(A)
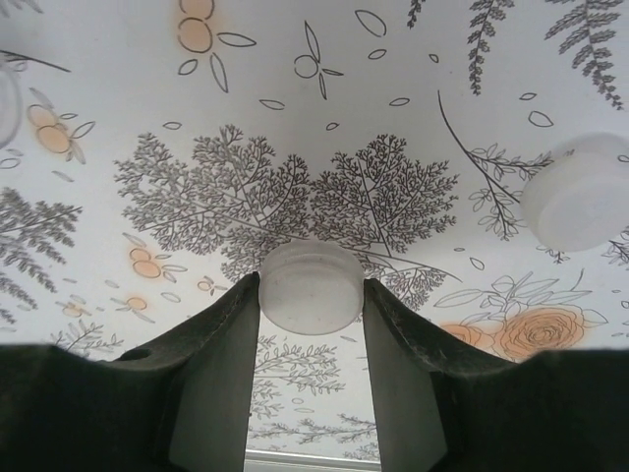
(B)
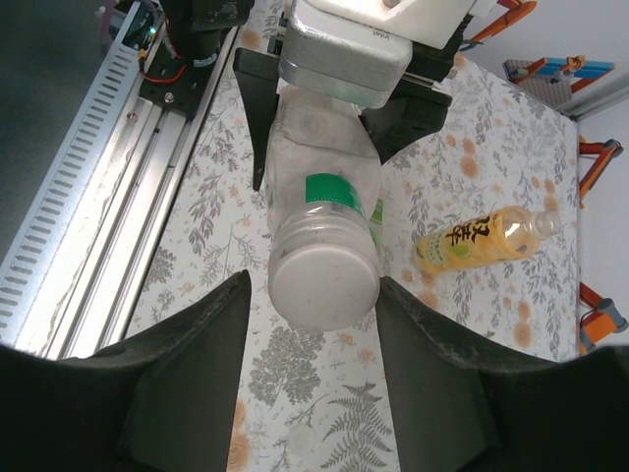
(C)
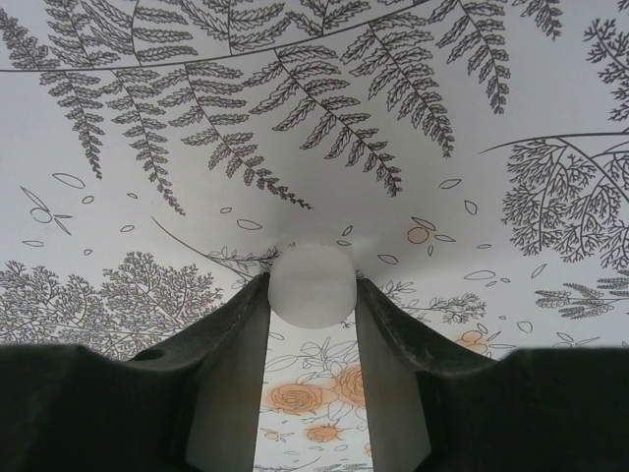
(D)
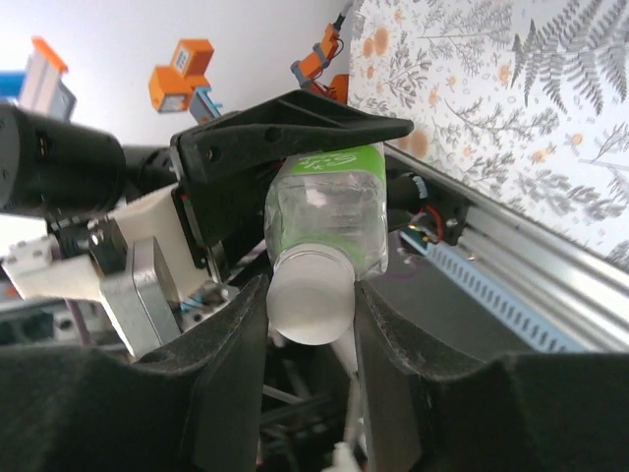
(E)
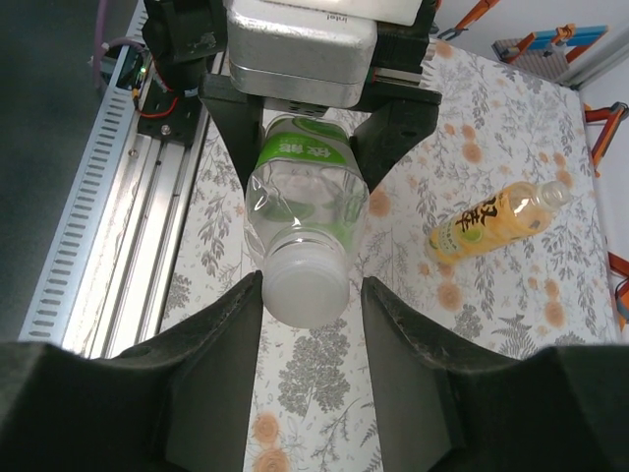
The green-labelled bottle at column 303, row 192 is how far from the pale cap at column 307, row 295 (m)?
about 0.050 metres
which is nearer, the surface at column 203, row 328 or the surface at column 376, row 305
the surface at column 203, row 328
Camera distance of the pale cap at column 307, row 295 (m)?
about 0.142 metres
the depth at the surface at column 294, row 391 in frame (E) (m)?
about 0.458 metres
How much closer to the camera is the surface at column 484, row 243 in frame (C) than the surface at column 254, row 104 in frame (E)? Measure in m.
0.042 metres
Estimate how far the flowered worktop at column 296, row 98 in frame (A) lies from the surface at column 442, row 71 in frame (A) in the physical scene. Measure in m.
about 0.043 metres
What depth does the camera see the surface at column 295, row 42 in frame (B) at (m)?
about 0.125 metres
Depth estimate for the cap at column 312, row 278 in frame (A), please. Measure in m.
about 0.134 metres
